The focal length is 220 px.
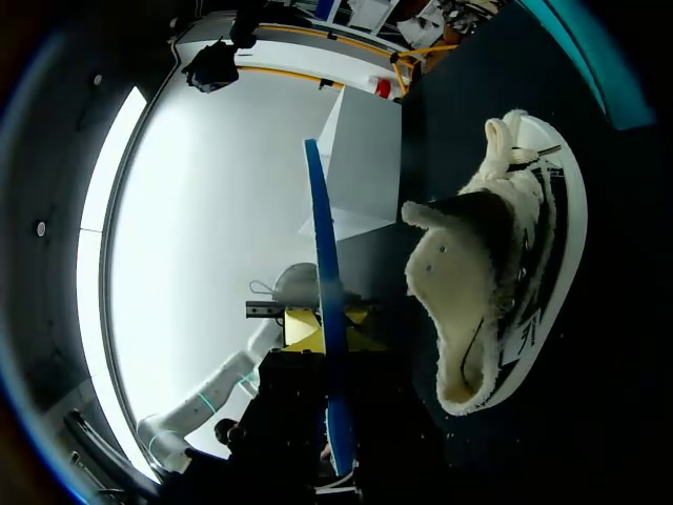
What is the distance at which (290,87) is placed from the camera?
5.017 feet

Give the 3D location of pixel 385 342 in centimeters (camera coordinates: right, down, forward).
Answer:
(8.2, 16.0, 35.7)

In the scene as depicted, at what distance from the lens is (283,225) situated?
1.54m

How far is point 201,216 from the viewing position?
137.1cm

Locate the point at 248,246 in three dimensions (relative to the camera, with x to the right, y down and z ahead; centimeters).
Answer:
(-62.6, -2.5, 147.3)

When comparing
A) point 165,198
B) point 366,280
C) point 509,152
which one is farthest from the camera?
point 165,198

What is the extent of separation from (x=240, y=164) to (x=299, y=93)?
32.51 inches

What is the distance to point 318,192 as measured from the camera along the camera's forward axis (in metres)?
0.11

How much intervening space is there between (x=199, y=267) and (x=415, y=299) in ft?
5.03

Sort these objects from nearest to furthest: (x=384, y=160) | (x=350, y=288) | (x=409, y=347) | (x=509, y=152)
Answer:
(x=509, y=152)
(x=409, y=347)
(x=384, y=160)
(x=350, y=288)

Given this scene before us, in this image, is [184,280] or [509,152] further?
[184,280]

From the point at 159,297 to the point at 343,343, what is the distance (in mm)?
1821

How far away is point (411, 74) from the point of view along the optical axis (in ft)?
4.88

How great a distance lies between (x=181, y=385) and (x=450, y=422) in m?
2.03

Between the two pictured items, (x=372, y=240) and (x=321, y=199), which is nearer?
(x=321, y=199)

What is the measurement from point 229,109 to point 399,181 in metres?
1.75

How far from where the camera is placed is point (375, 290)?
433mm

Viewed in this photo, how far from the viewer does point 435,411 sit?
0.20 meters

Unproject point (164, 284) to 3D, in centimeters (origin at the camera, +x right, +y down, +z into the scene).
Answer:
(-129.9, 25.7, 127.8)

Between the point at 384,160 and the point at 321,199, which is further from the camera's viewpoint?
the point at 384,160

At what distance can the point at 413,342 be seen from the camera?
28.4 cm

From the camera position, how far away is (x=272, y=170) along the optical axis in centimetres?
151.2

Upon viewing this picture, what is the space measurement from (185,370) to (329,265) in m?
1.95
